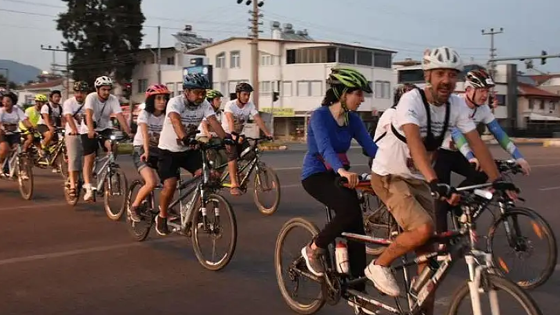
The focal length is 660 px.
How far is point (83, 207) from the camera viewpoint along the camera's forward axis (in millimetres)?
10778

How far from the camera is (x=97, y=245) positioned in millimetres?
7800

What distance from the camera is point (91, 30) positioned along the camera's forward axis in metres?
59.6

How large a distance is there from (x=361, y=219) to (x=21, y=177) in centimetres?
869

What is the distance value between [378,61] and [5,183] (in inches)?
2079

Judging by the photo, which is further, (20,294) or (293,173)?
(293,173)

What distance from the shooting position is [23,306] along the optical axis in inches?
210

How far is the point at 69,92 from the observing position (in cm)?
6162

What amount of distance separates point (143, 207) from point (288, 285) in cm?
307

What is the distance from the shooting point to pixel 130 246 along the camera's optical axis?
776 cm

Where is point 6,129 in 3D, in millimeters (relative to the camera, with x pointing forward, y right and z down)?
(12699, -5287, -540)

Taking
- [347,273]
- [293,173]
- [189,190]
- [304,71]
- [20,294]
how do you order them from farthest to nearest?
1. [304,71]
2. [293,173]
3. [189,190]
4. [20,294]
5. [347,273]

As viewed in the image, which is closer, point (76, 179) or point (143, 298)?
point (143, 298)

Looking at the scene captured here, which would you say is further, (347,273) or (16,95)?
(16,95)

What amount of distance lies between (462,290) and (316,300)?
5.37 feet

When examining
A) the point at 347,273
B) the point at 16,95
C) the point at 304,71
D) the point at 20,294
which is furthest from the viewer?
the point at 304,71

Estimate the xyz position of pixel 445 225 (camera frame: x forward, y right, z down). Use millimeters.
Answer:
(5932, 1458, 600)

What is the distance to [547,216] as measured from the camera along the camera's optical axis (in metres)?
10.5

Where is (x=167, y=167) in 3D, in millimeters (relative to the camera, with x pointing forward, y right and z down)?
(7362, -1252, 111)

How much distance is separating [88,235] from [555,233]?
20.1 ft

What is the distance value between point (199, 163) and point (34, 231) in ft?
8.77

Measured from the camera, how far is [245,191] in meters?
10.0

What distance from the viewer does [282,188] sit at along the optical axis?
535 inches
